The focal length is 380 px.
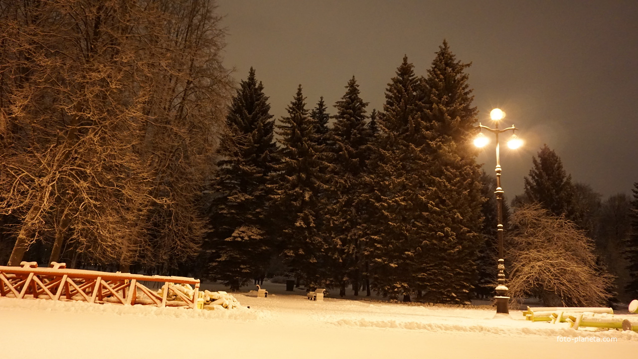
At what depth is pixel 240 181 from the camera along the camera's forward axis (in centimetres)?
2761

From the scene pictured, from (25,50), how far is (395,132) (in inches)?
840

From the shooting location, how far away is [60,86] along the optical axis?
12070mm

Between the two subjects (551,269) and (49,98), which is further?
(551,269)

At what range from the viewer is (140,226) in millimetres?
18047

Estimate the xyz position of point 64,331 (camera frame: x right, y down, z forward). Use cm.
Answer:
(-410, 245, 613)

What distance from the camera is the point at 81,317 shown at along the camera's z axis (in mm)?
7617

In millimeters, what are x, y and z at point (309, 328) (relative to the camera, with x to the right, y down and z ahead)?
(-213, 3257, 8344)

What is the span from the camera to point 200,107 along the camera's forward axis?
18.5 m

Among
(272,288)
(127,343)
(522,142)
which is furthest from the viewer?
(272,288)

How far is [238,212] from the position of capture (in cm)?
2630

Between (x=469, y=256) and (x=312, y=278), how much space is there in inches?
412

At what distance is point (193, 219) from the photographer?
68.8 ft

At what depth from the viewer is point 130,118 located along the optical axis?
1417cm

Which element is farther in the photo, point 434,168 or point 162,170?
point 434,168

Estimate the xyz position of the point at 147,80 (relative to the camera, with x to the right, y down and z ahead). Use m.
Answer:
(-6.27, -3.63, 13.97)

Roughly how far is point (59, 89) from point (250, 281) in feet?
66.7

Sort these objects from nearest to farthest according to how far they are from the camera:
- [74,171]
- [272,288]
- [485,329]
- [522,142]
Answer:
[485,329] < [74,171] < [522,142] < [272,288]

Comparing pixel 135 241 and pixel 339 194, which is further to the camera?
pixel 339 194

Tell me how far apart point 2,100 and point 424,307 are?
2011 centimetres

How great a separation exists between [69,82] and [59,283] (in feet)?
21.3

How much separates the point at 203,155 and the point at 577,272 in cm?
1923

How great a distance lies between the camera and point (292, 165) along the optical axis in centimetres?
2719
